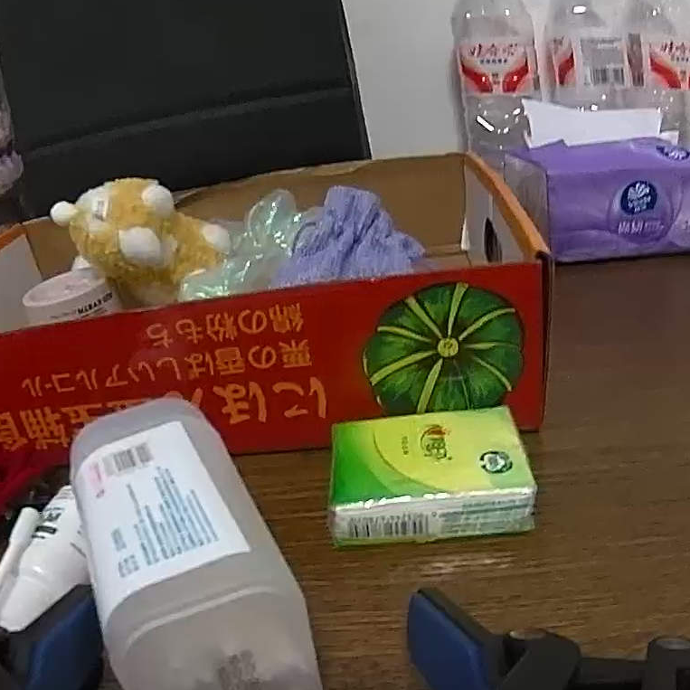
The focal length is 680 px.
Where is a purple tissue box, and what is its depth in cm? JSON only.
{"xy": [619, 203], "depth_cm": 36.1}
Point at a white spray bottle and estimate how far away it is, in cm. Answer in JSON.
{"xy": [49, 547], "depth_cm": 20.2}
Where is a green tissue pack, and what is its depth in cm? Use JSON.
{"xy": [430, 474], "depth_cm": 21.0}
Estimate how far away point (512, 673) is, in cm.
8.1
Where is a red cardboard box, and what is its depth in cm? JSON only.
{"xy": [166, 375], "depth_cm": 25.8}
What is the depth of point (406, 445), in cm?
22.5
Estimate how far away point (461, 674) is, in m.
0.103
